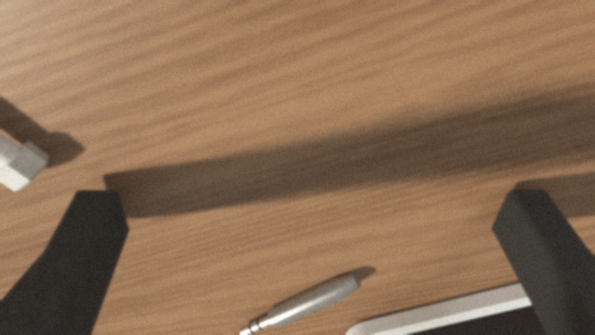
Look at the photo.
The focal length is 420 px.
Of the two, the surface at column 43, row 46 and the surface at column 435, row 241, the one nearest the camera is the surface at column 43, row 46.
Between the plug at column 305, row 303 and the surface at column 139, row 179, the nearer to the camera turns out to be the surface at column 139, row 179.
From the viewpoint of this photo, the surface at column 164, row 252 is 122 mm away.
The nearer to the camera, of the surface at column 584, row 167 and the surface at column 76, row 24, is the surface at column 76, row 24.
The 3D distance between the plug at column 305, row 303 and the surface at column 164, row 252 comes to 45 mm.
